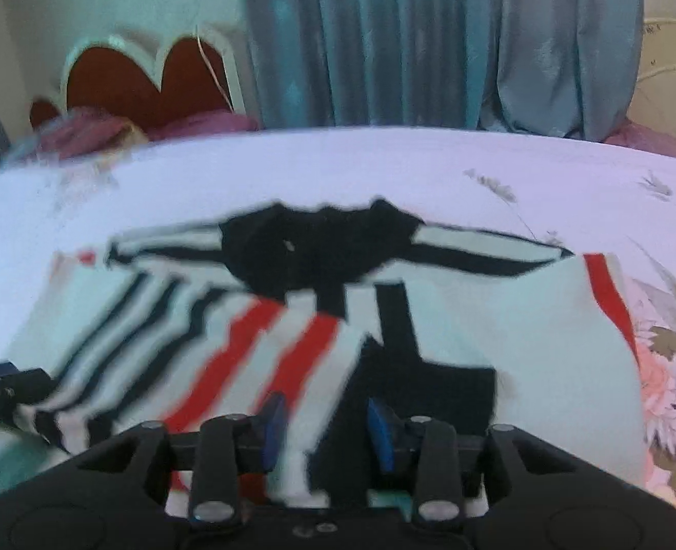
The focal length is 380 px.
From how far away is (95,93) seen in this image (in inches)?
58.85

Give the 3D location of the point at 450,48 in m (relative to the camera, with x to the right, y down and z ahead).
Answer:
(0.414, -0.848, 1.194)

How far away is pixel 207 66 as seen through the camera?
1.402 m

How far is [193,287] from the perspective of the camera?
242 mm

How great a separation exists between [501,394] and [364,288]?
0.106m

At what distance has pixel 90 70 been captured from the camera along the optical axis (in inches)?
55.86

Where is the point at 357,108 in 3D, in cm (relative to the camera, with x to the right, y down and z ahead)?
(7.7, -65.8, 140.7)

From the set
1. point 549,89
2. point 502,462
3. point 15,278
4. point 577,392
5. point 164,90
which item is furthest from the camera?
point 164,90

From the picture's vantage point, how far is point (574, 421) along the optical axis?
14.9 cm

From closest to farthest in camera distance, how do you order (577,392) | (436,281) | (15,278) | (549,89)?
(577,392)
(436,281)
(15,278)
(549,89)

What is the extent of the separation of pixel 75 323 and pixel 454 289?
0.882ft

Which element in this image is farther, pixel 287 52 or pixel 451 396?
pixel 287 52

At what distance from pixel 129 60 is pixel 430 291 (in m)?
1.873

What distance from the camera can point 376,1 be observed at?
44.20 inches

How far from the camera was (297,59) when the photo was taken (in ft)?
4.308

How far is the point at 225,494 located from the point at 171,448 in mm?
31

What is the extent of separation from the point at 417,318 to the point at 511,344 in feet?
0.186

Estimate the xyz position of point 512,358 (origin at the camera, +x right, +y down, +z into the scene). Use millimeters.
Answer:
(93, 43, 185)

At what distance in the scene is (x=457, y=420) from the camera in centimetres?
15.9

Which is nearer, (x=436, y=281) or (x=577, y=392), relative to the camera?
(x=577, y=392)

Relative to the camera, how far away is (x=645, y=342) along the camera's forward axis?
189 millimetres

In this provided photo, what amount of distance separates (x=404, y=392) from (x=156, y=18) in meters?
1.845
